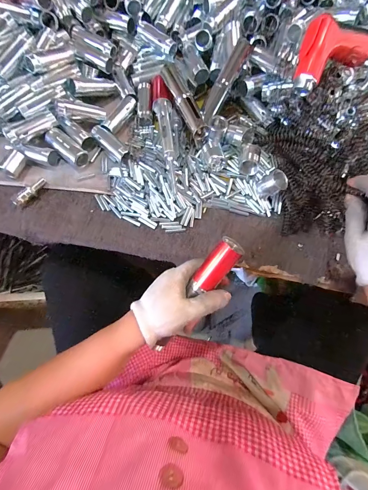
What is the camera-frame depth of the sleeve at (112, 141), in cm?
39.4
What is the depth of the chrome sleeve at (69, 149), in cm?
38.7
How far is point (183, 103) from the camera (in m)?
0.373
